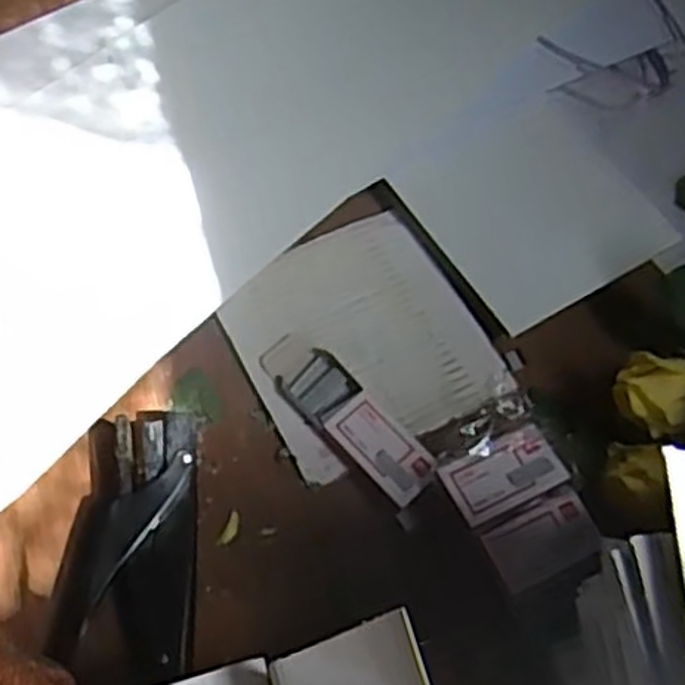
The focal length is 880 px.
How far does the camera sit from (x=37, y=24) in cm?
62.5

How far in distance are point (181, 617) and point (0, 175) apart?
0.32 metres

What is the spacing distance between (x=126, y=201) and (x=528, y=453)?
29.6cm

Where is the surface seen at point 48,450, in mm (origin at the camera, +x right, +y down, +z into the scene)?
(-172, 63, 507)

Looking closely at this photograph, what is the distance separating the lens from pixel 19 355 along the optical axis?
0.53m

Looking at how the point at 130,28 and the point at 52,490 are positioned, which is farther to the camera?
the point at 130,28

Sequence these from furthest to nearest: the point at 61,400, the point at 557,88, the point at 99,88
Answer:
the point at 557,88, the point at 99,88, the point at 61,400

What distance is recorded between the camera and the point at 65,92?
603mm

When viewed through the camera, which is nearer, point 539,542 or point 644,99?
point 539,542

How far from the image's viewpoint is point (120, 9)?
654mm

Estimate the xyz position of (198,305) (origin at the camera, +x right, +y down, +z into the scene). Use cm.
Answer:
(-8.8, -2.3, 53.5)

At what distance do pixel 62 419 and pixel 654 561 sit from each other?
33.2 cm

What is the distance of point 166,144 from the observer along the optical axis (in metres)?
0.59

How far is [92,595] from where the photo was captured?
49.2 centimetres

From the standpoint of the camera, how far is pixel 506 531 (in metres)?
0.53

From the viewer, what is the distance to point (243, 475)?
0.55m

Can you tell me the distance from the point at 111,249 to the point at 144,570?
7.87 inches

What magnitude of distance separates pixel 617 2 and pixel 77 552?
58.5 centimetres

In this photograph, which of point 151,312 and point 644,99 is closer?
point 151,312

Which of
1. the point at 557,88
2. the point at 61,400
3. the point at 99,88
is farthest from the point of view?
the point at 557,88

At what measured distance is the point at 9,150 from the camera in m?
0.59

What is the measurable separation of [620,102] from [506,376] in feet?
0.85

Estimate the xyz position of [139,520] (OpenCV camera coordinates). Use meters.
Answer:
(-0.117, 0.102, 0.509)
